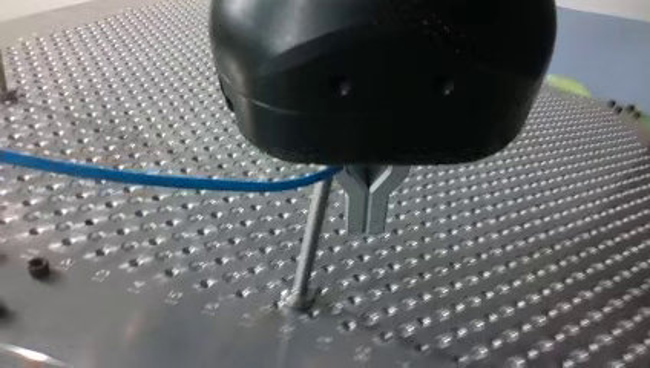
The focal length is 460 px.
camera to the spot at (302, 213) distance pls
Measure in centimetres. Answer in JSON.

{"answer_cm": 33.1}

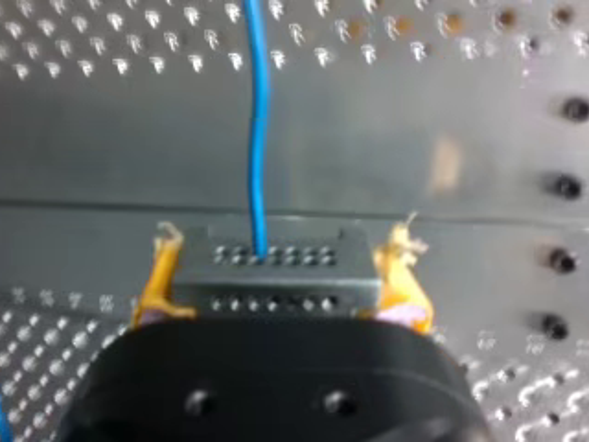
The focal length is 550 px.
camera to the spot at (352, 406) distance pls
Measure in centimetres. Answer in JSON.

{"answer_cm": 7.2}

